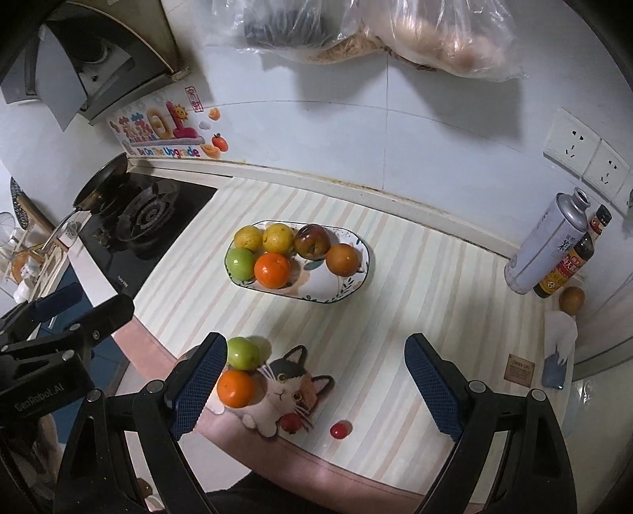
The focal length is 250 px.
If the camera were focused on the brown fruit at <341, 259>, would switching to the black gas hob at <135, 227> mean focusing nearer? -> no
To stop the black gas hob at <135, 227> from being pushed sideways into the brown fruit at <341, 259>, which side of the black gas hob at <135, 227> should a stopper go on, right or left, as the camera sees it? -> right
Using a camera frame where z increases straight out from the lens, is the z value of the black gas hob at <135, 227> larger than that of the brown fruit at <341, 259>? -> yes
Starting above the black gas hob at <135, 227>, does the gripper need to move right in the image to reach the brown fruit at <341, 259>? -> yes
